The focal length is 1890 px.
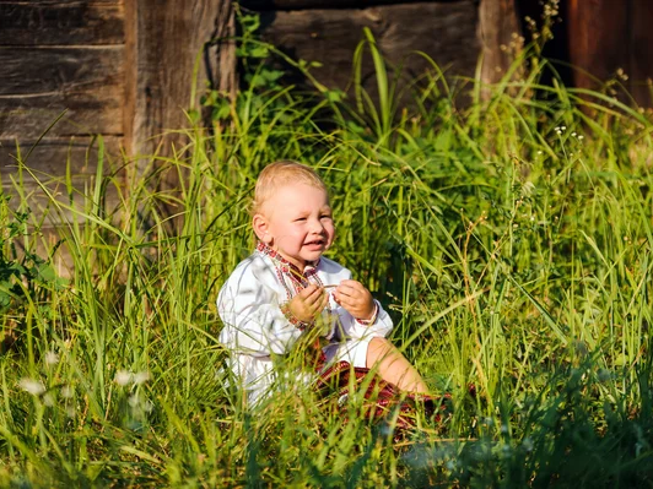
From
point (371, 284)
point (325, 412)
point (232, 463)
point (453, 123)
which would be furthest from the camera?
point (453, 123)

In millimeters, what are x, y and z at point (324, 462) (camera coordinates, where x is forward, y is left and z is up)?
(4453, 4, -514)

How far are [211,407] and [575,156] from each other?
2.10 metres

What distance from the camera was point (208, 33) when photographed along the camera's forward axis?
7.56 metres

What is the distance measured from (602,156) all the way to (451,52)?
0.87 m

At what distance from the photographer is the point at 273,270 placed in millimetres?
5601

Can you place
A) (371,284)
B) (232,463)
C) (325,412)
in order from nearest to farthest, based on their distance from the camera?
(232,463) → (325,412) → (371,284)

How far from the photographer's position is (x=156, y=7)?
7384 millimetres

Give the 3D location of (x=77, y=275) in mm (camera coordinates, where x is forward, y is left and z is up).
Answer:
(5622, 739, -91)

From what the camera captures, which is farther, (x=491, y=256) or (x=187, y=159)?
(x=187, y=159)

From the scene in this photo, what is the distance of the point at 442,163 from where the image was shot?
758cm

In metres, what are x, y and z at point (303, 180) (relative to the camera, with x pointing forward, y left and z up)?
(5.59, 0.07, 0.19)

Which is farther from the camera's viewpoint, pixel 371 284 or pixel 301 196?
pixel 371 284

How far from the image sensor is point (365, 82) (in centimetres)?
884

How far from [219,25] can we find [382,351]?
7.91ft

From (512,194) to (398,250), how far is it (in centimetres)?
50

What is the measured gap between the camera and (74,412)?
15.0ft

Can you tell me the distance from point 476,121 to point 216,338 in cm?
305

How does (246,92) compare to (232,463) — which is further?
(246,92)

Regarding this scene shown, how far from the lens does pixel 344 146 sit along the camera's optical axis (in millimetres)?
7375

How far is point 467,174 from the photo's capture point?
24.1ft

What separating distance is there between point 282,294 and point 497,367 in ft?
2.32

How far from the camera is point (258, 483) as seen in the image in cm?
415
